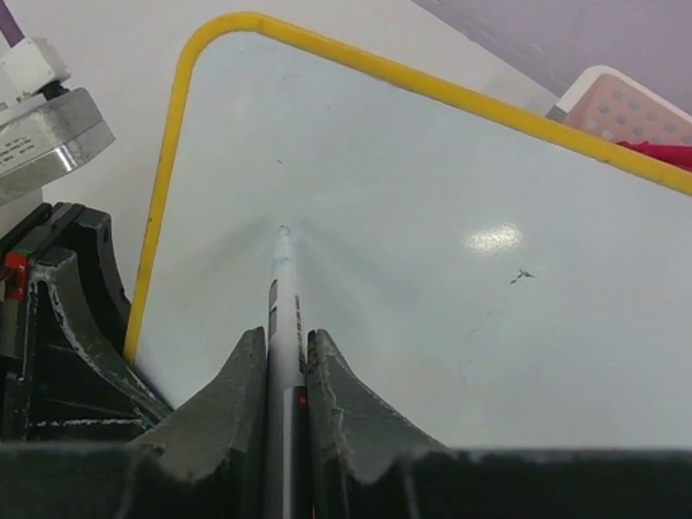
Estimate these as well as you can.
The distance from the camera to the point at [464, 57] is 548 mm.
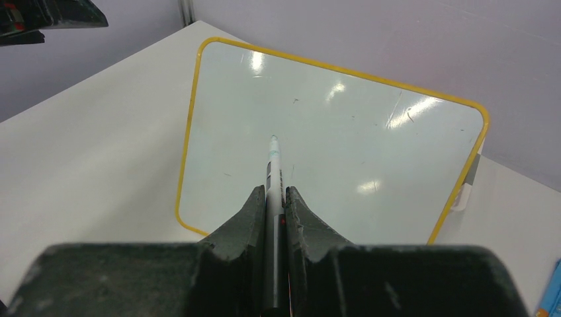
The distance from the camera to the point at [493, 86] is 533 mm.
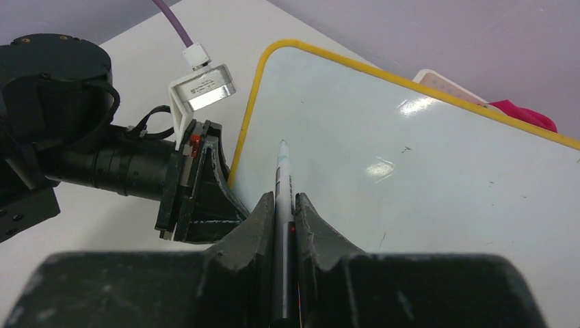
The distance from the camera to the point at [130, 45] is 536 mm.
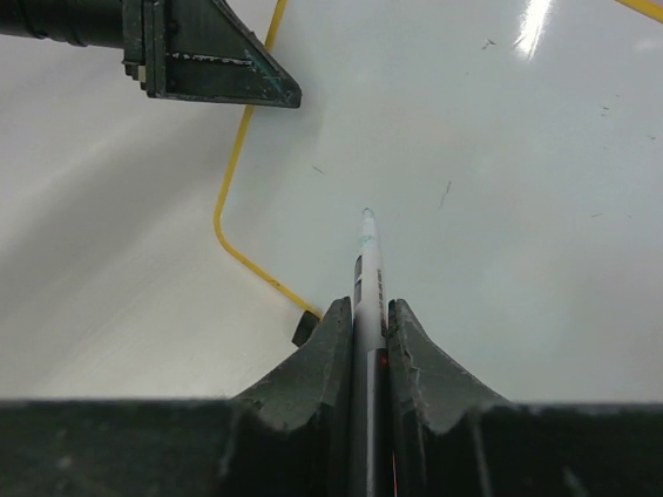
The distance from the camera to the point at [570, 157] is 264 mm.
